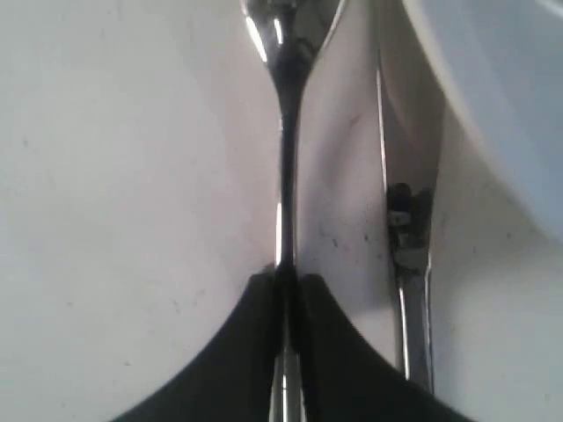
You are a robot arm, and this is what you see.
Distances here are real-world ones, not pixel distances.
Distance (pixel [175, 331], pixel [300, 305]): 45 millimetres
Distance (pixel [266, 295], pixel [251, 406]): 39 millimetres
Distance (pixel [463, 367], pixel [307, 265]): 60 millimetres
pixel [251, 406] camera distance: 62 millimetres
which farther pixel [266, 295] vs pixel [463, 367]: pixel [463, 367]
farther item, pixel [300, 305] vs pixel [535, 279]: pixel [535, 279]
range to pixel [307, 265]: 120 millimetres
